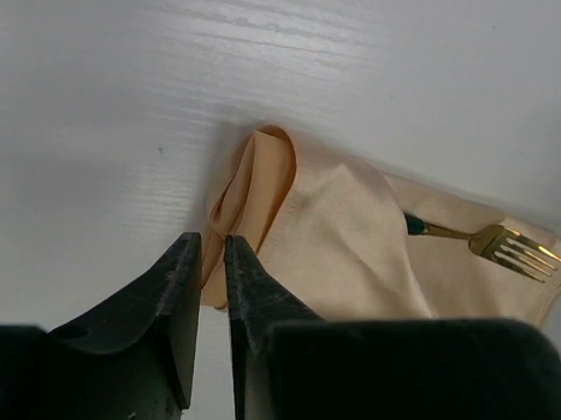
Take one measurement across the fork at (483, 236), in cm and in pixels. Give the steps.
True span: about 1.9 cm
Endpoints: (477, 254), (488, 225)
Apparent span = sqrt((488 - 477)^2 + (254 - 225)^2) = 31 px
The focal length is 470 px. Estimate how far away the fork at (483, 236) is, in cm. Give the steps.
Distance = focal length * true span / apparent span = 470 * 1.9 / 31 = 28.8 cm
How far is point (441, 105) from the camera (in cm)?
25.0
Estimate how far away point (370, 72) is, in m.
0.228
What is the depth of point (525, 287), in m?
0.297
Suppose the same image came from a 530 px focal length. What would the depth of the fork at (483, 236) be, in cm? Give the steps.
Distance = focal length * true span / apparent span = 530 * 1.9 / 31 = 32.5 cm
